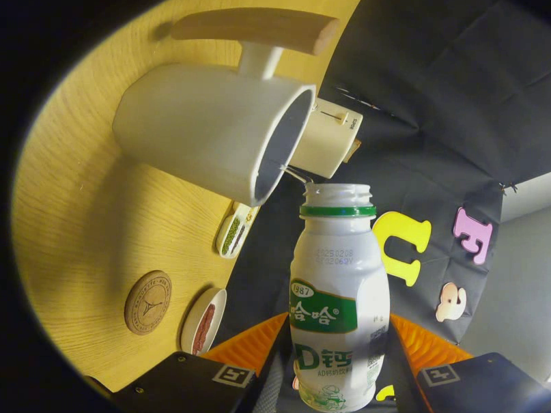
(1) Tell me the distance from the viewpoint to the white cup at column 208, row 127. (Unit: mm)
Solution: ~104 mm.
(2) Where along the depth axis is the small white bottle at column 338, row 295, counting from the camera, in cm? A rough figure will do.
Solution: ~9 cm.
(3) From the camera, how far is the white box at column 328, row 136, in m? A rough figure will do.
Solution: ~0.51 m.
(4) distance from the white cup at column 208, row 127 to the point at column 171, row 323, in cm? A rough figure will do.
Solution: ~35 cm.
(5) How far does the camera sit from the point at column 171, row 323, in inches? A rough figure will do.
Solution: ~12 in.
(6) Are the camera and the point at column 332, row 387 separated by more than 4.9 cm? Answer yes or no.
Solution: Yes.
